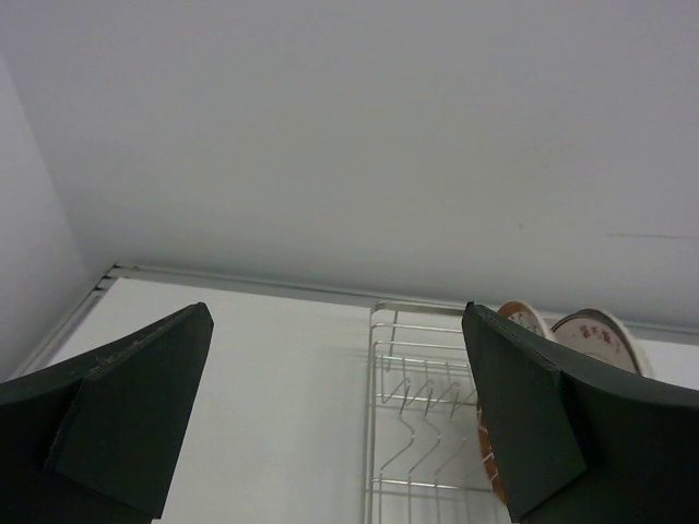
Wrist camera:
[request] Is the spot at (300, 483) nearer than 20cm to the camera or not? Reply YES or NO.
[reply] NO
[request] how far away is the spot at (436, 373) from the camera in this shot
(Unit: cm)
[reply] 60cm
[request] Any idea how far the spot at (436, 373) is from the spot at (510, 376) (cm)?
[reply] 52cm
